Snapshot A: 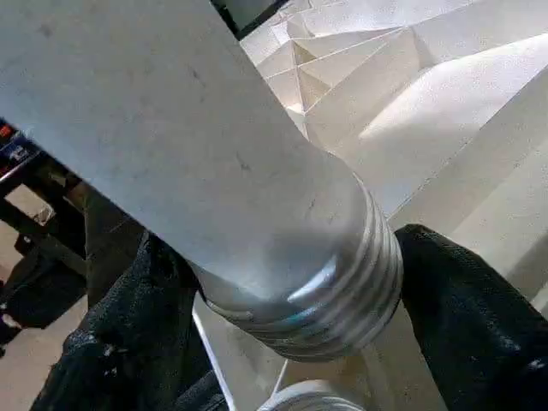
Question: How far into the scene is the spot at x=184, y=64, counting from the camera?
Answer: Approx. 58 millimetres.

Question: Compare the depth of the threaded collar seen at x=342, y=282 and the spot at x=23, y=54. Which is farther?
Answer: The threaded collar seen at x=342, y=282.

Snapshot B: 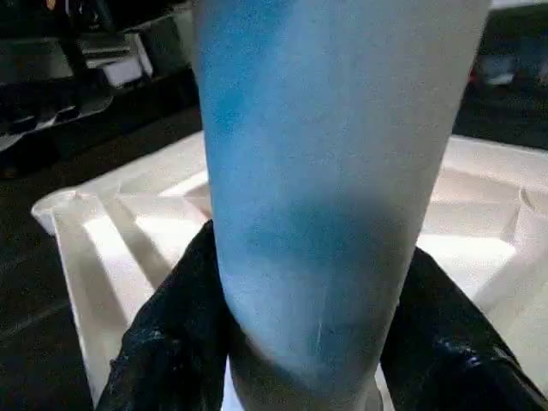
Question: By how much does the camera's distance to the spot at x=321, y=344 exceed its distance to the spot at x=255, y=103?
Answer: Approx. 20 millimetres.

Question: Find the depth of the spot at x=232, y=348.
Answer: Approx. 81 millimetres.

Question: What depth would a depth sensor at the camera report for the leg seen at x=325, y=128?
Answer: Approx. 50 millimetres.

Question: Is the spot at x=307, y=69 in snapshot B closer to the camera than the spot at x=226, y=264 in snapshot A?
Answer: Yes.

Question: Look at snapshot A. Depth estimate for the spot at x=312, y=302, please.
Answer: Approx. 74 millimetres.

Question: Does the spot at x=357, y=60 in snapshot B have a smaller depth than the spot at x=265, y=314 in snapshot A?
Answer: Yes.

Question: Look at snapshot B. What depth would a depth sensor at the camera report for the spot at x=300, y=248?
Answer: Approx. 61 millimetres.

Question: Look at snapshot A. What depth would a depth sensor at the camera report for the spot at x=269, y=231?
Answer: Approx. 71 millimetres.

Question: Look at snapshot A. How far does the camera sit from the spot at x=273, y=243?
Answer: Approx. 72 millimetres.

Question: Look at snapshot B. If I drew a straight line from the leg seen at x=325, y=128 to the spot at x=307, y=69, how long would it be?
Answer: Approx. 9 millimetres.

